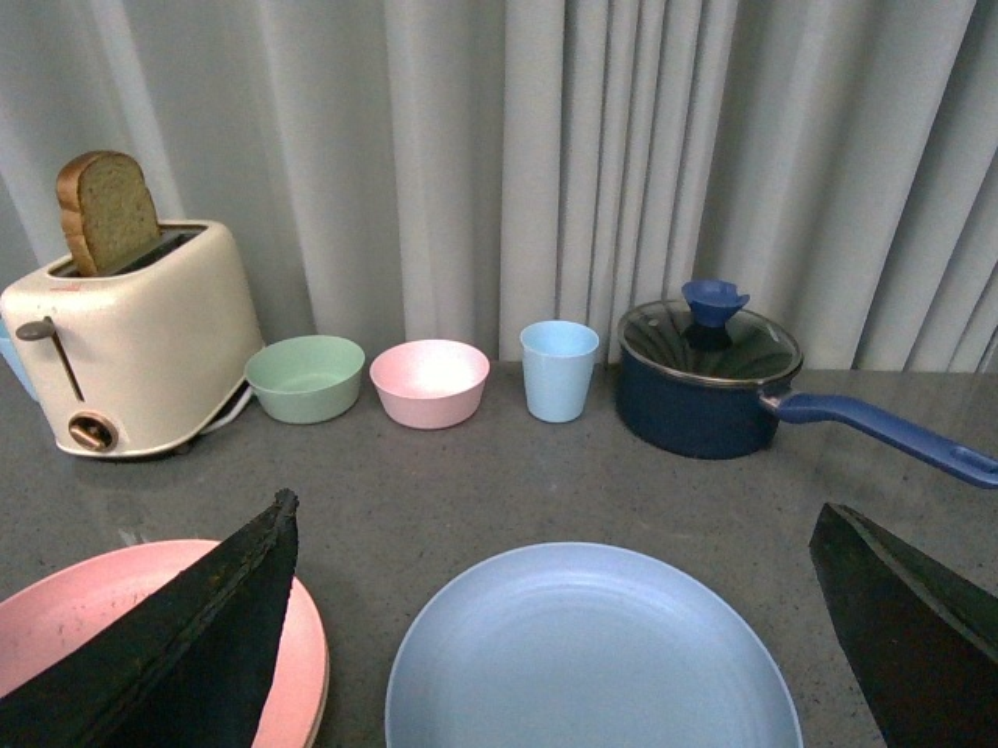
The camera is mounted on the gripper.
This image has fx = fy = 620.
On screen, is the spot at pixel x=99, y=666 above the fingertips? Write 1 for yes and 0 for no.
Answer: 0
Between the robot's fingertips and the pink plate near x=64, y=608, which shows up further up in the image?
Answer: the robot's fingertips
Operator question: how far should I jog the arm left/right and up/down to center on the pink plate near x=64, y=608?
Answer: 28.2 cm left; 24.8 cm down
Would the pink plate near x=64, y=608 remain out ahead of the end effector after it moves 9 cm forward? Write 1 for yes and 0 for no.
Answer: 1
